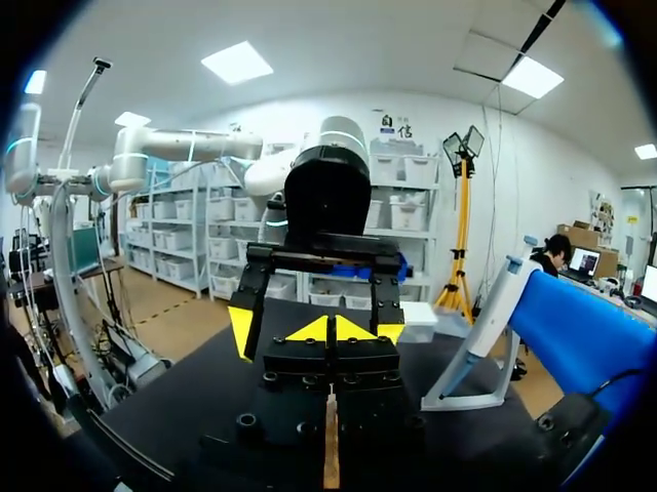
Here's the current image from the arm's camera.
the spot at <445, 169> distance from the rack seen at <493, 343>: 231.1 centimetres.
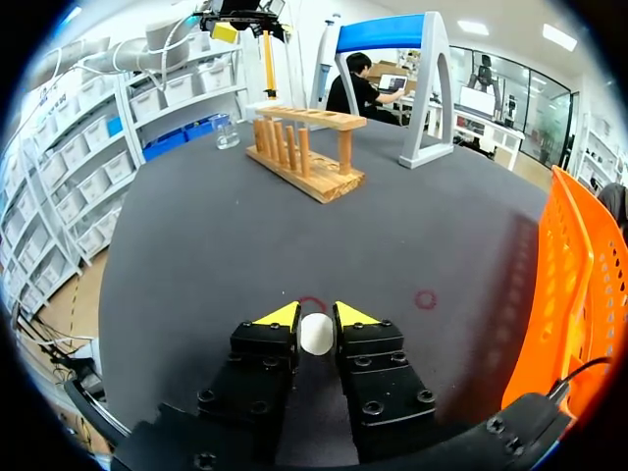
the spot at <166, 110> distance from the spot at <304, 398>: 201.4 centimetres.
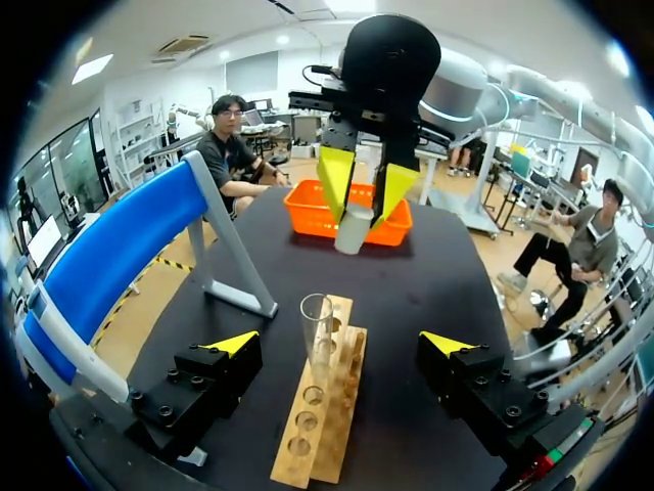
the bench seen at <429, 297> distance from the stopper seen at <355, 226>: 34.5 centimetres.
